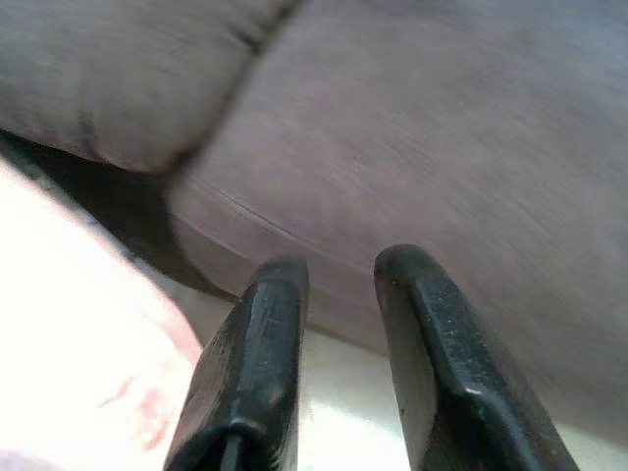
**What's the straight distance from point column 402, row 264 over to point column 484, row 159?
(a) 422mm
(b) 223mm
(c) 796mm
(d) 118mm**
b

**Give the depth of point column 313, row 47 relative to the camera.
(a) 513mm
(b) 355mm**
b

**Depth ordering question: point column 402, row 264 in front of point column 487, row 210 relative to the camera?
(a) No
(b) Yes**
b

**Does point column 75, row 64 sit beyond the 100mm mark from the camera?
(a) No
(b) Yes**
b

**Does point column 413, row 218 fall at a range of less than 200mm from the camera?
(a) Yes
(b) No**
b

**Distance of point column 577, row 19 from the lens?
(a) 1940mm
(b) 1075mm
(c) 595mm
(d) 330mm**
d

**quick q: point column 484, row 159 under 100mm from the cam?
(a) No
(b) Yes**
a

